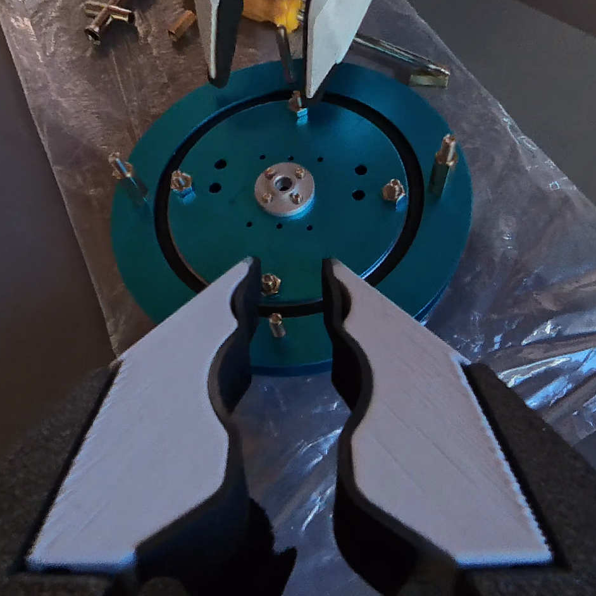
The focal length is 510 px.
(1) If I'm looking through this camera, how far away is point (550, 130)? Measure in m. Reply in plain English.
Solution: Seen from the camera, point (550, 130) lies at a depth of 0.202 metres.
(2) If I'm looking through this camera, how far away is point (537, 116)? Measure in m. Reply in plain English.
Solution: Seen from the camera, point (537, 116) lies at a depth of 0.205 metres.
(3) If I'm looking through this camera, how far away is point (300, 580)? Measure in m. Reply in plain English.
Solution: Seen from the camera, point (300, 580) lies at a depth of 0.146 metres.
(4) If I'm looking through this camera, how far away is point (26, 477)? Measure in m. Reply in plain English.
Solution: Seen from the camera, point (26, 477) lies at a depth of 0.072 metres.
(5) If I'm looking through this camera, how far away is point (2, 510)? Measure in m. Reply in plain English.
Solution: Seen from the camera, point (2, 510) lies at a depth of 0.068 metres.
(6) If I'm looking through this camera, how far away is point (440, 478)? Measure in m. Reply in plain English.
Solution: Seen from the camera, point (440, 478) lies at a depth of 0.073 metres.
